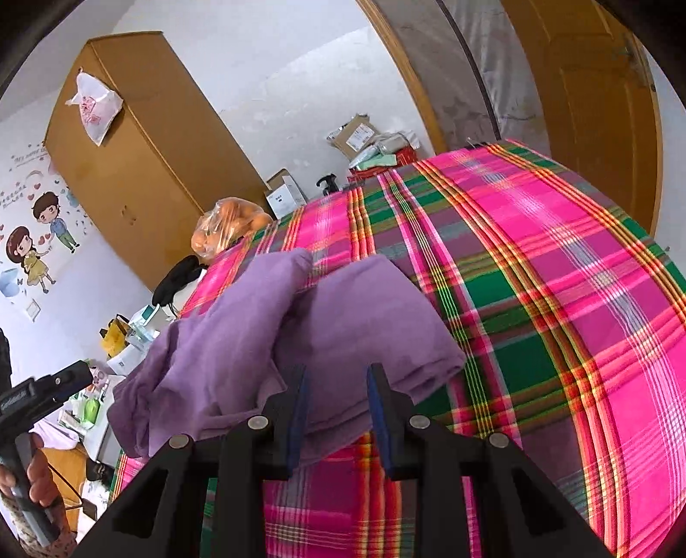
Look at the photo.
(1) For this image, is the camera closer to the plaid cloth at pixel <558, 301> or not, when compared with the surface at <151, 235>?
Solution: Yes.
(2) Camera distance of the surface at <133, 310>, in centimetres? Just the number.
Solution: 125.0
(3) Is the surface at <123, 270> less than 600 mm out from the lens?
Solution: No.
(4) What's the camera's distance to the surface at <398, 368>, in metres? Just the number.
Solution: 0.159
